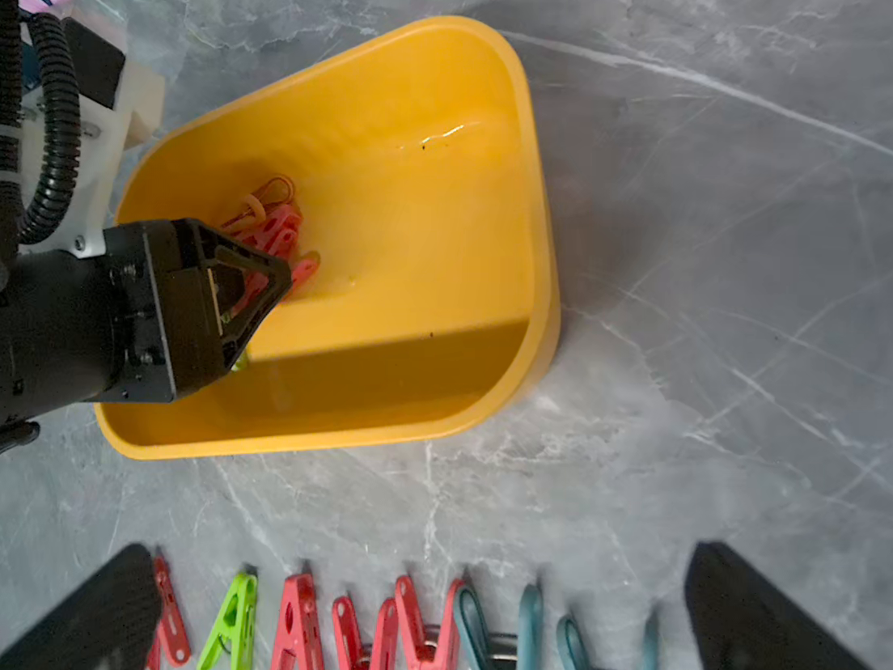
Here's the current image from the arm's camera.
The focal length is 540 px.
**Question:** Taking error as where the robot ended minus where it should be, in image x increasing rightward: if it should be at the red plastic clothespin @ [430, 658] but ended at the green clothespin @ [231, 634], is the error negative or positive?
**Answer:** negative

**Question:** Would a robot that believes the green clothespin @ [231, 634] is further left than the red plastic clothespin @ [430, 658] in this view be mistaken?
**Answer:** no

